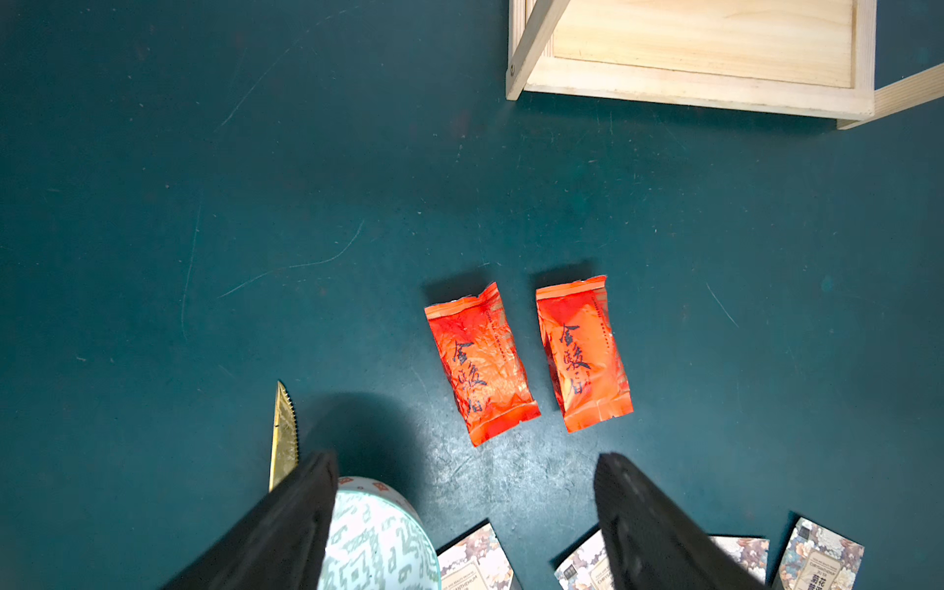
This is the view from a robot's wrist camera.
The red sachet at (470, 328) — how wide is it in reality? In mm, please. Digits only. 49
How long is the red sachet at (470, 328) at its longest point? In mm, please. Digits only. 93
